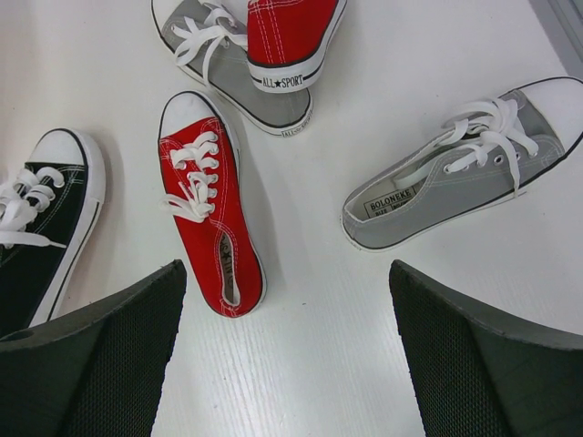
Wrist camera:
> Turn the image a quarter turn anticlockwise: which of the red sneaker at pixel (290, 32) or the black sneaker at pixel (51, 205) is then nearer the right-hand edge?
the black sneaker
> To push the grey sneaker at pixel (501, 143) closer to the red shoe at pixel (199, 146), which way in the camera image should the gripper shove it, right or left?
left
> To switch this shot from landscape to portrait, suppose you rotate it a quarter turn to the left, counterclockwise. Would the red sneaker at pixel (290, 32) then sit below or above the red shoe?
above
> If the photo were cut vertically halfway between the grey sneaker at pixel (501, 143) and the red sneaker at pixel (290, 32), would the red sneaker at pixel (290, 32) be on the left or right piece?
left
